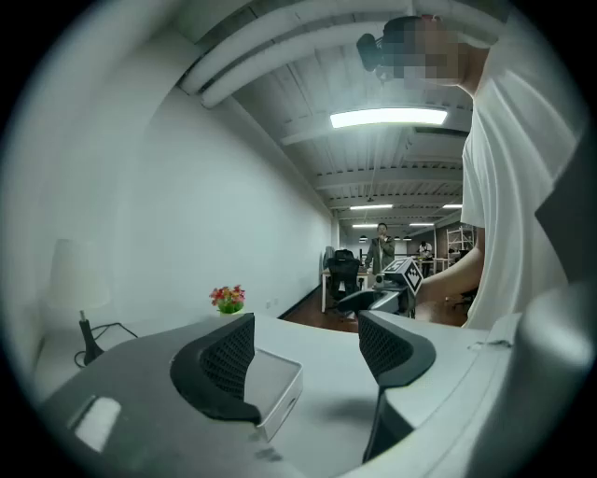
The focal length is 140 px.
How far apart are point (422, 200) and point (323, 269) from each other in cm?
366.4

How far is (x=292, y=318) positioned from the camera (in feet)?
6.917

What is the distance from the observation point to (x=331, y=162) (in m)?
2.752

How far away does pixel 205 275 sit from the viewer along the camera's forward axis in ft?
3.267

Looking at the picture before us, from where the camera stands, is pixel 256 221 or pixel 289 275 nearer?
pixel 256 221

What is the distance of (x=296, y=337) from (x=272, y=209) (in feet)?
5.324

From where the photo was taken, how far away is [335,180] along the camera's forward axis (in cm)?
312.9

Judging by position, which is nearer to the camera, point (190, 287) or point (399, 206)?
point (190, 287)

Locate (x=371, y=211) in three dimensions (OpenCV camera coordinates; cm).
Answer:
(243.7, -98.4, 446.9)

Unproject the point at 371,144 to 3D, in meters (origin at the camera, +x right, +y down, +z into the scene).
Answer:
(1.258, -1.699, 2.050)

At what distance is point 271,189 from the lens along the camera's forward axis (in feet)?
6.087

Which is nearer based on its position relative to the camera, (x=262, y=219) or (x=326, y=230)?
(x=262, y=219)

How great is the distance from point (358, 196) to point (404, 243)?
2.152 meters

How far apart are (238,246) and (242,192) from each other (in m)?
0.559

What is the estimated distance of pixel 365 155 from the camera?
2.381 metres

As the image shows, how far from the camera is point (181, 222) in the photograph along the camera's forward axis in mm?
827

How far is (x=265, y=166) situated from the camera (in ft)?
5.588
